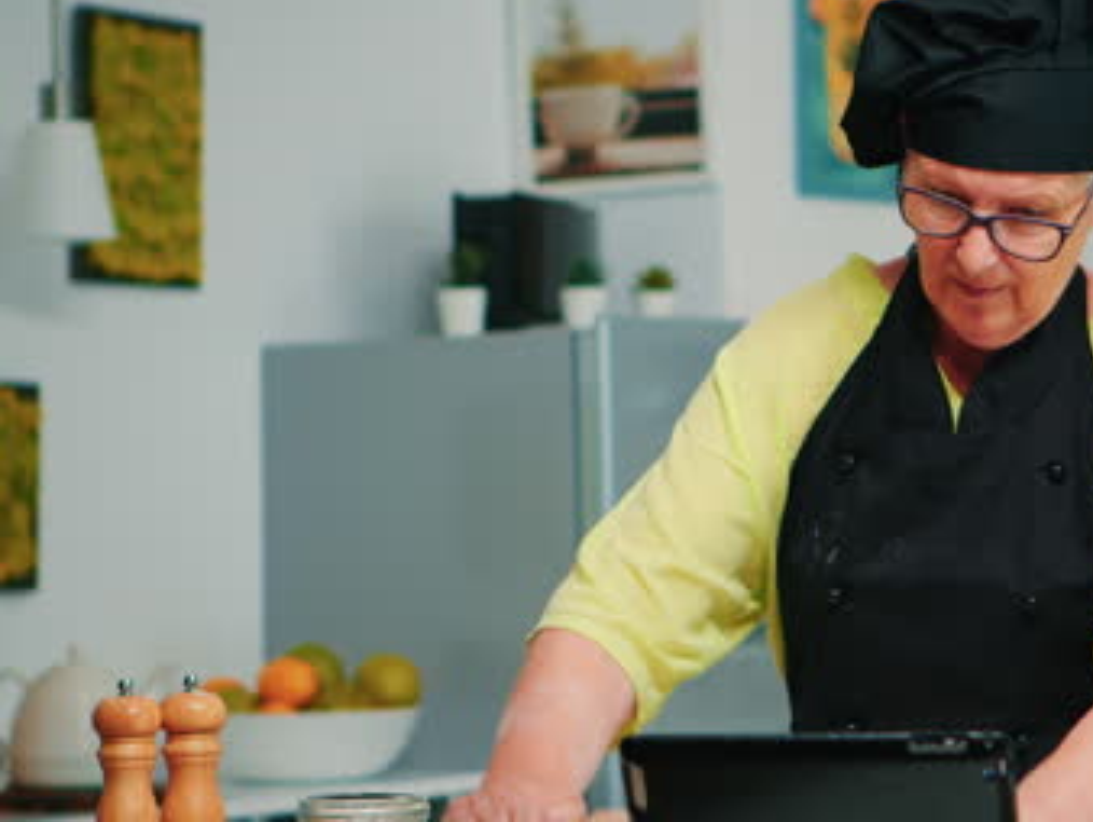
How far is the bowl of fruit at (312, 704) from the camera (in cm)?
365.0
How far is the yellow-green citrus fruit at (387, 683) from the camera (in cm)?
373.0
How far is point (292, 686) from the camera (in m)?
3.654
